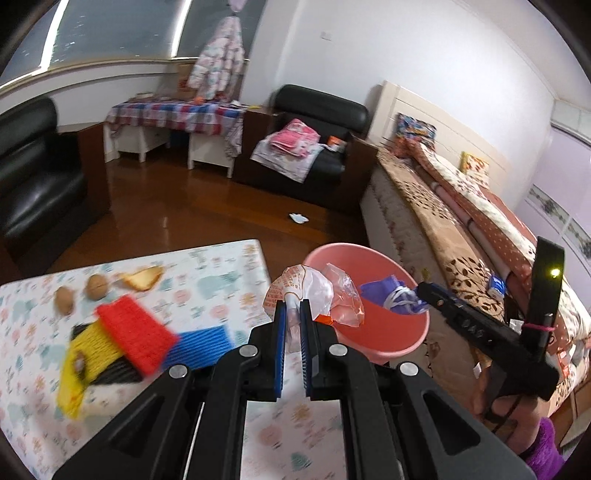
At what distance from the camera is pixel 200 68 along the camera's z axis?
3.848ft

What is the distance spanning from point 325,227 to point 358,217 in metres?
0.341

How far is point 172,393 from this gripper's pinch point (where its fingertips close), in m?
0.087

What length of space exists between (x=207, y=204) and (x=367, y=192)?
1.037m

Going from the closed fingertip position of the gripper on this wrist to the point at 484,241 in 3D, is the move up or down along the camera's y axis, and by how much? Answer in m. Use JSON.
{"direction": "up", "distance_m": 0.070}

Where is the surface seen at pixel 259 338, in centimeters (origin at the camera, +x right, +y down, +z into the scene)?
(-1.4, 3.6, 8.8)

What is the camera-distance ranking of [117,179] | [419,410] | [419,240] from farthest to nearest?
1. [117,179]
2. [419,240]
3. [419,410]

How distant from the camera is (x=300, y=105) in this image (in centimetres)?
158.8

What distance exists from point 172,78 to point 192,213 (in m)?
1.741

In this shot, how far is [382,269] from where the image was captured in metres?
0.409

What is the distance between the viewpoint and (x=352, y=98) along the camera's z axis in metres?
1.649

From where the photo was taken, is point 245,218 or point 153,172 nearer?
point 245,218

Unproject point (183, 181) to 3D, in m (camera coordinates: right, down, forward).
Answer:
(-0.790, -0.498, 1.453)

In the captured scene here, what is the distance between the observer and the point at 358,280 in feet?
1.419

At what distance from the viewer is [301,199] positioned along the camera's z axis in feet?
5.133

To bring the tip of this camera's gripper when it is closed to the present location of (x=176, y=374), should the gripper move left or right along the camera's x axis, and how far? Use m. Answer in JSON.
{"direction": "left", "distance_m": 0.039}

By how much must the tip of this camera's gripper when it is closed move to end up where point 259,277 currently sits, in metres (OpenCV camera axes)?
(-0.049, 0.005, 0.201)

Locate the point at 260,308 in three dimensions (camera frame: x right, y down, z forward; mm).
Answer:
(-44, 77, 297)

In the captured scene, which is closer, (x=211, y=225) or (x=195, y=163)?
(x=211, y=225)

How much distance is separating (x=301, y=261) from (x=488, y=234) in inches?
33.91

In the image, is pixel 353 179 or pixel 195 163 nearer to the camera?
pixel 353 179

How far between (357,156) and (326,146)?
31.1 centimetres

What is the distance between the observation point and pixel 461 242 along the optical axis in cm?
62.6

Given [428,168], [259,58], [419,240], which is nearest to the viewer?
[419,240]

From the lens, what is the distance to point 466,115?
1.446 m

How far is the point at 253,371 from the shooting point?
2.79 inches

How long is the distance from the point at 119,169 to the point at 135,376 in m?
1.953
